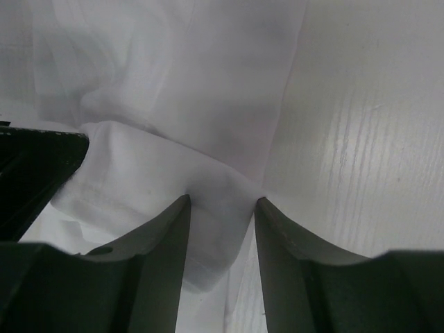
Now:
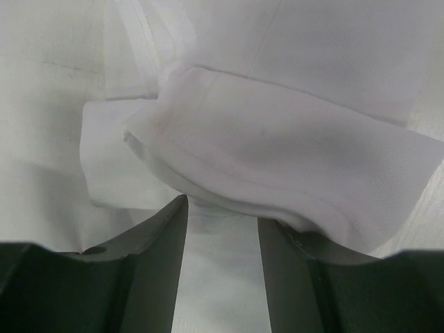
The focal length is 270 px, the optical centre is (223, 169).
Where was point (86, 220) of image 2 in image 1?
hidden
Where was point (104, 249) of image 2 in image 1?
on the gripper
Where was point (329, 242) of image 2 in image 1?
on the gripper
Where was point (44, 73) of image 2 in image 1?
out of view
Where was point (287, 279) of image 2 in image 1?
on the gripper
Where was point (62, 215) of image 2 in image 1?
hidden
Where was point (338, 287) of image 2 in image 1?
on the gripper
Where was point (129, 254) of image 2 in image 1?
on the gripper
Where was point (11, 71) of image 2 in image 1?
out of view
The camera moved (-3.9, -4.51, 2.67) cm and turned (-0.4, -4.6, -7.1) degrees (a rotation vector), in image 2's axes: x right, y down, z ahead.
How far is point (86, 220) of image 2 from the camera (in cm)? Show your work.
Same point in image 1: hidden, so can't triangulate
Estimated depth ≈ 23.8 cm
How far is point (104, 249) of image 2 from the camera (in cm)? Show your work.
Same point in image 1: it moves with the camera, so can't triangulate
Estimated depth ≈ 7.5 cm
